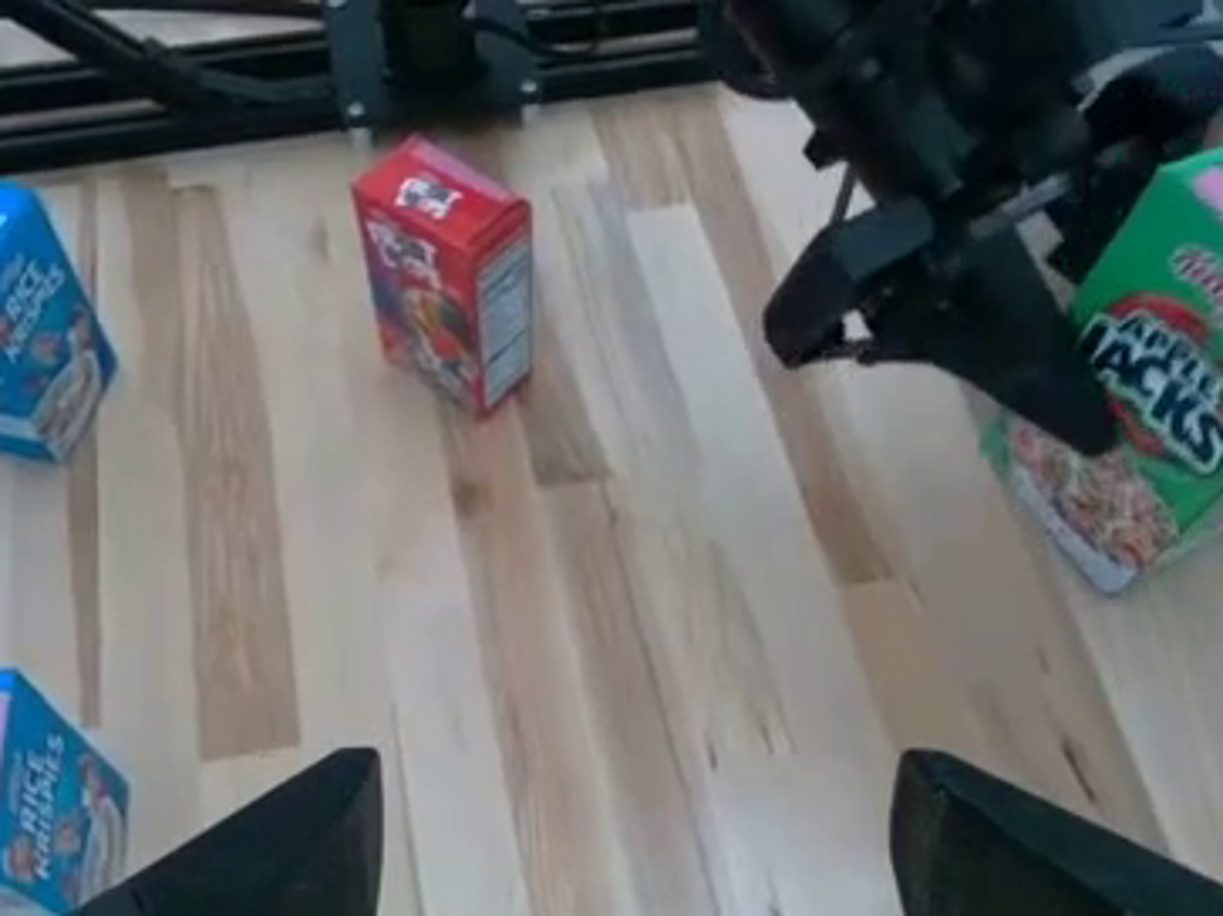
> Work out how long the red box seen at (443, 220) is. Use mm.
136 mm or so.
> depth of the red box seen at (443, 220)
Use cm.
Its depth is about 48.5 cm.
